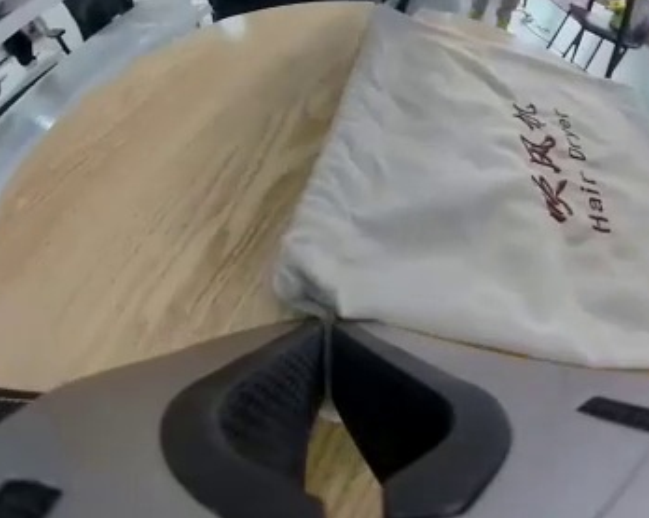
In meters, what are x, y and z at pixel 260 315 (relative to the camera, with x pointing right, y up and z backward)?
(-0.027, -0.025, -0.123)

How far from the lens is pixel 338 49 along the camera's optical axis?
7.73 inches

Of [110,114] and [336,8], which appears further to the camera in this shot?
[336,8]

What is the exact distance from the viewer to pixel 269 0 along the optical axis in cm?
80.5

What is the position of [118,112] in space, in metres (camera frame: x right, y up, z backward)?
(-0.166, 0.106, -0.173)

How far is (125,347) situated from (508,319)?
16.5cm

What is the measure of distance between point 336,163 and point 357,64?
95 mm

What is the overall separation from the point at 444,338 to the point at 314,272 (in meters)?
0.054

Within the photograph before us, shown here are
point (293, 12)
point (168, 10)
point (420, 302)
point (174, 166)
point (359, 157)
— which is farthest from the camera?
point (168, 10)

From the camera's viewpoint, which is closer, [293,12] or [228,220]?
[228,220]

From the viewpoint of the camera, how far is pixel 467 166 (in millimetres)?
139

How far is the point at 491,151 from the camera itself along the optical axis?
0.144 metres

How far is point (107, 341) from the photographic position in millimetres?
118

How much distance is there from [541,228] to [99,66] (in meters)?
1.609

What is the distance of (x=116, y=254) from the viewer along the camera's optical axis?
0.438 ft

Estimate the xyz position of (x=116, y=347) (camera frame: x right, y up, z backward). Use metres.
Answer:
(-0.095, -0.046, -0.118)

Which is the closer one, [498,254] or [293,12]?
[498,254]

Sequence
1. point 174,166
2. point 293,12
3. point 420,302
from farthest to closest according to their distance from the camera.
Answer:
1. point 293,12
2. point 174,166
3. point 420,302

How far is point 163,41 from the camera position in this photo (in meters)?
0.938

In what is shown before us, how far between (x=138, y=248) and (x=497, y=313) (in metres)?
0.170

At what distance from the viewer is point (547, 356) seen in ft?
0.329

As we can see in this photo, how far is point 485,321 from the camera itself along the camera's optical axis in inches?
4.16

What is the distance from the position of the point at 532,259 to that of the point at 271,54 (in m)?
0.241
